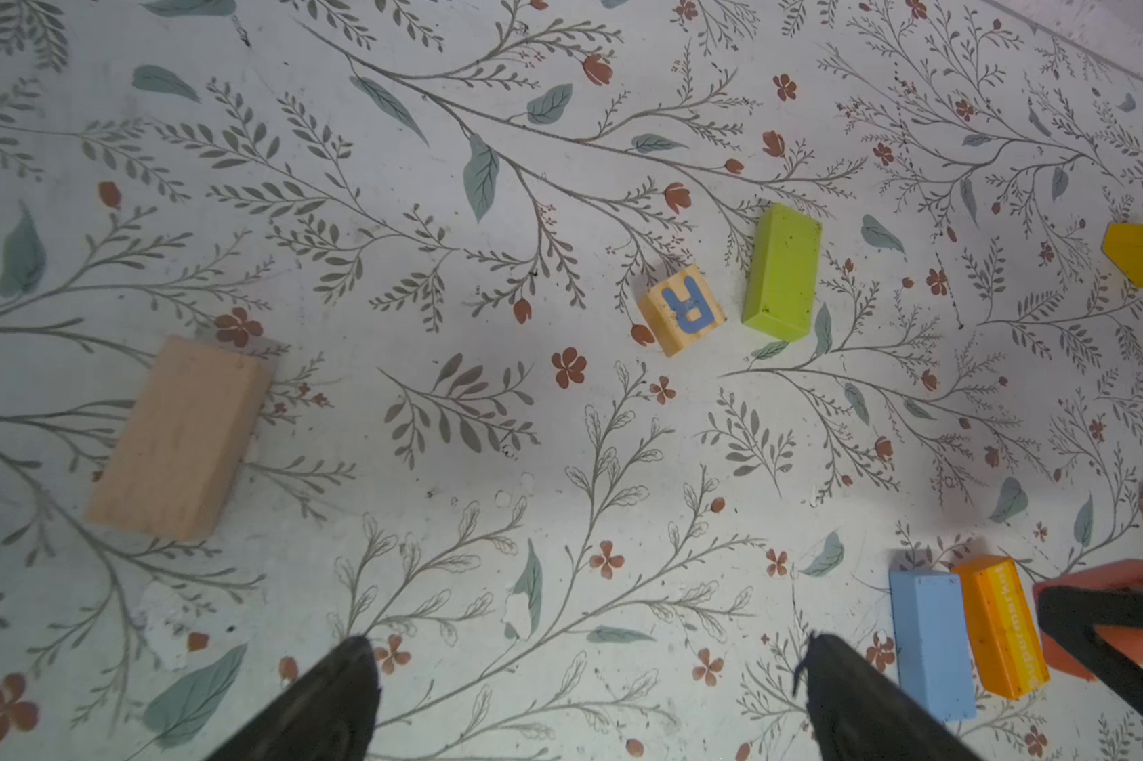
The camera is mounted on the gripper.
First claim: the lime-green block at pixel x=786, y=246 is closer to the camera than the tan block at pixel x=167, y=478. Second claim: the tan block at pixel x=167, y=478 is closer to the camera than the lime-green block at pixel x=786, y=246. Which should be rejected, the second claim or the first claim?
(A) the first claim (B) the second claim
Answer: A
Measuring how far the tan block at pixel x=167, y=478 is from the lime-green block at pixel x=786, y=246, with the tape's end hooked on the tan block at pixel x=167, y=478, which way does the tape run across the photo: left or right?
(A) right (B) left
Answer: A
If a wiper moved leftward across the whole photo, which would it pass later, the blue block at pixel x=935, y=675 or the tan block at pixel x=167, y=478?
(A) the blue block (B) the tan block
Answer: B
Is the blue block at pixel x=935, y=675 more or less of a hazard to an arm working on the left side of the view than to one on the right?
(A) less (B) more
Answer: A
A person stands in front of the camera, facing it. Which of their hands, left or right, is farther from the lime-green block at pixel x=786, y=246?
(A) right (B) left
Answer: A
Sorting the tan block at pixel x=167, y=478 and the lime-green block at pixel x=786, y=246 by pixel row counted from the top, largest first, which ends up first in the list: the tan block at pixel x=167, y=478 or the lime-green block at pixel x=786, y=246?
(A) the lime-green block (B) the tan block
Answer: B
